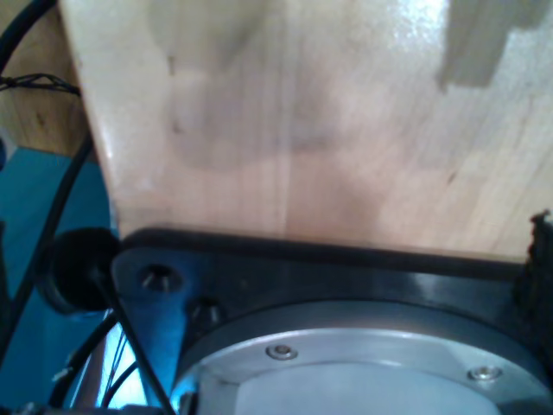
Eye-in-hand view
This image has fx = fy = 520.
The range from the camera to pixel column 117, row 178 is 12.3 cm.
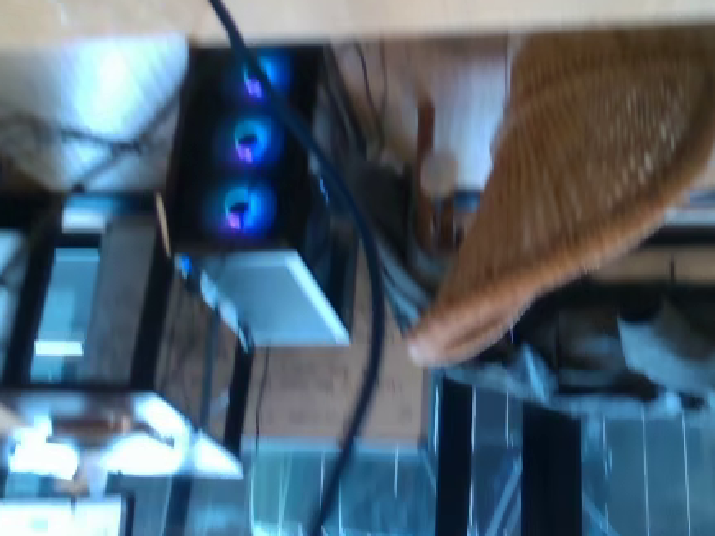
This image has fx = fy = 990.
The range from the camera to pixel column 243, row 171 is 163.1 cm.
